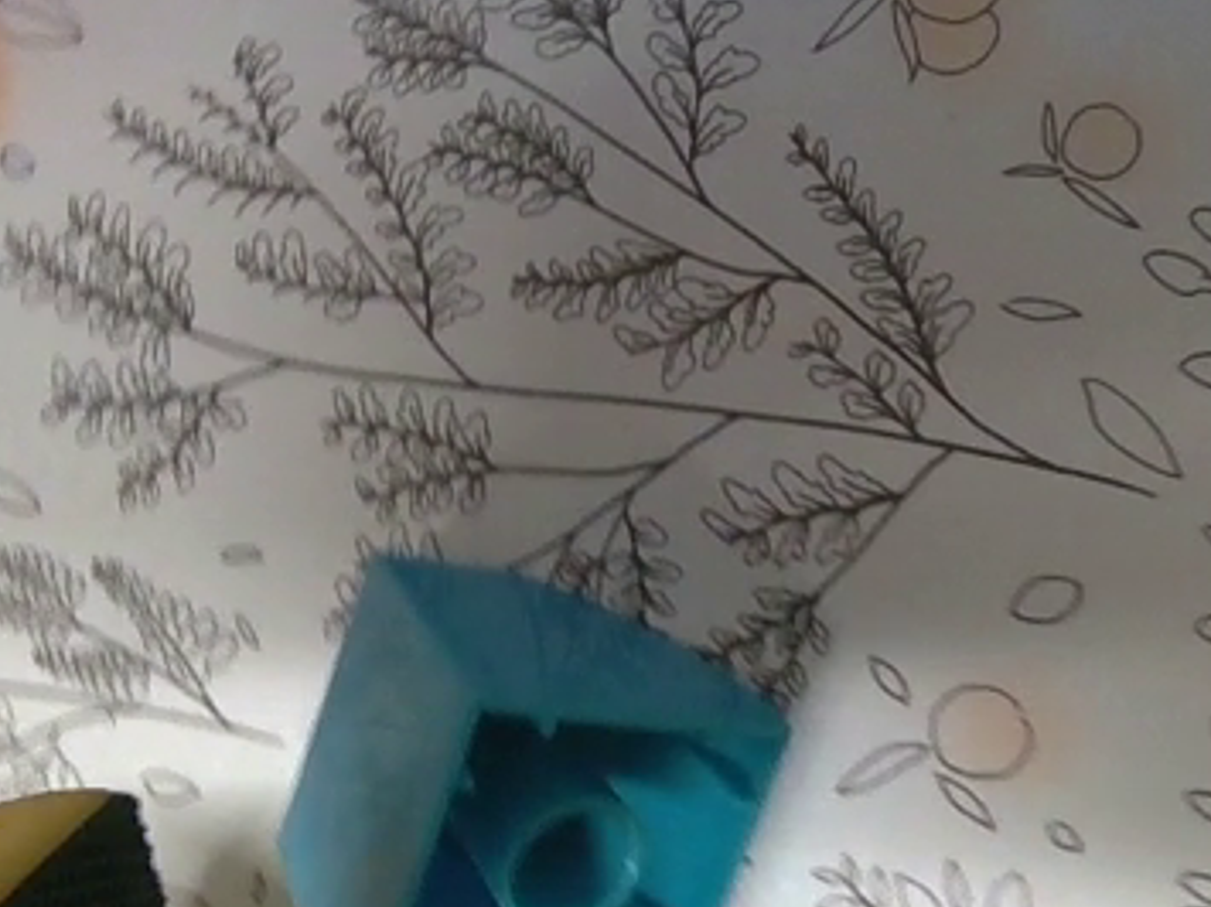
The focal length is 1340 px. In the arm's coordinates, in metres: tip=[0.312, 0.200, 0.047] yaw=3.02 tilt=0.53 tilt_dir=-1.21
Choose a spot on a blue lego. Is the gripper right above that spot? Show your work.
Blue lego: pixel (533, 782)
Where the gripper would land: (786, 749)
Offset right in the picture ≈ -0.019 m
Offset up in the picture ≈ 0.000 m
Picture right, in the arm's axes = (cos(yaw), sin(yaw)) = (cos(3.02), sin(3.02)) = (-0.993, 0.121)
Picture up, in the arm's axes = (-sin(yaw), cos(yaw)) = (-0.121, -0.993)
Move = offset right × picture right + offset up × picture up = -0.019 × (-0.993, 0.121) + 0.000 × (-0.121, -0.993) = (0.019, -0.002) m
Goal = tip + move = (0.312, 0.200) + (0.019, -0.002) = (0.331, 0.198) m
Distance to move = √(0.019² + (-0.002)²) = 0.019 m
Lined up (within 0.02 m)? 0.019 < 0.02, so yes
